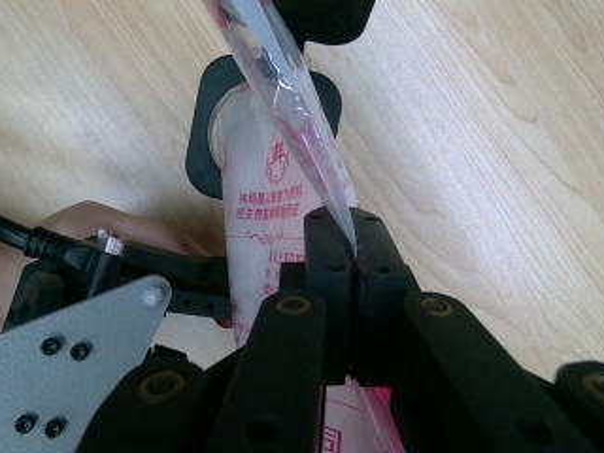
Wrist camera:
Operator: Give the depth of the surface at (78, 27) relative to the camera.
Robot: 279 mm.
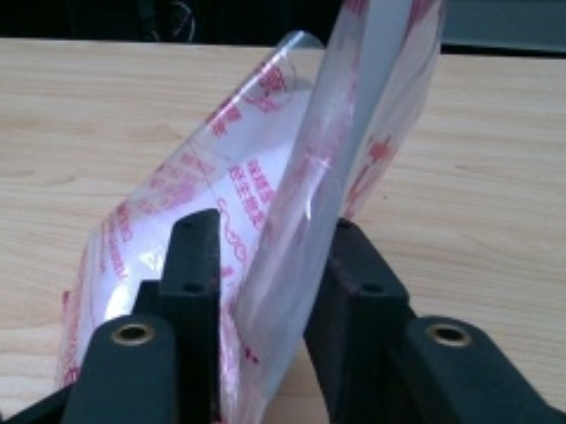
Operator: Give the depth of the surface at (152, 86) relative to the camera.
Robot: 416 mm.
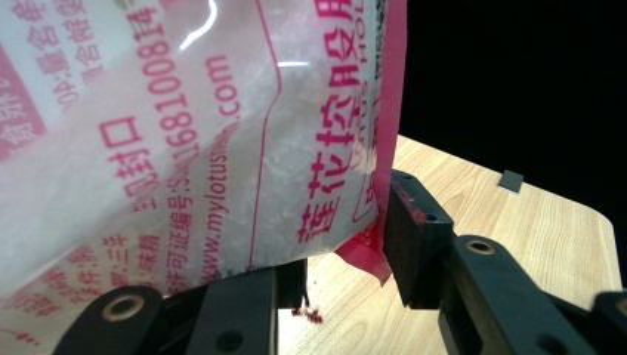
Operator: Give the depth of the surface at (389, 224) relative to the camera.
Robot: 90 mm.
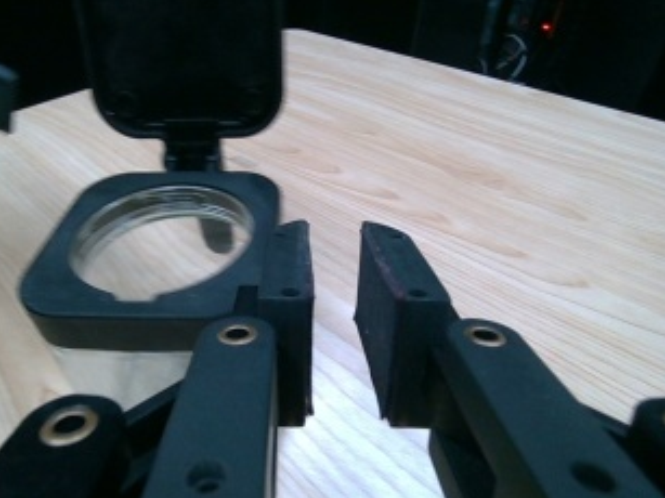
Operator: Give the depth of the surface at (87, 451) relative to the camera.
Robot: 51 mm.
